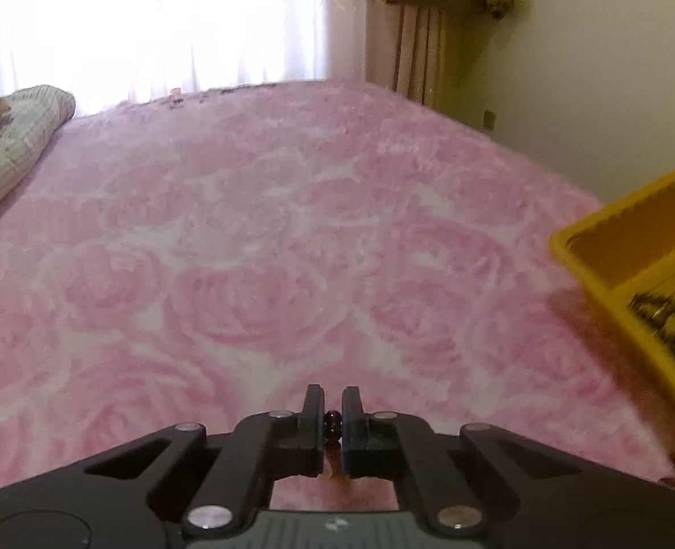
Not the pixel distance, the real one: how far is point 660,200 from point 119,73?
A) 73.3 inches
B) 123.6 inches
A) 73.3 inches
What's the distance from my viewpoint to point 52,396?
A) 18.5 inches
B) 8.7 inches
B) 8.7 inches
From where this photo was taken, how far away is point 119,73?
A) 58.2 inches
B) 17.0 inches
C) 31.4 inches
A) 58.2 inches
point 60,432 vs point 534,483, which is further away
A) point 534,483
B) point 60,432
B) point 60,432
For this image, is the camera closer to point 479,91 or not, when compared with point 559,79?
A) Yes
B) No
B) No
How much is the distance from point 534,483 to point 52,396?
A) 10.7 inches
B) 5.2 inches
A) 10.7 inches
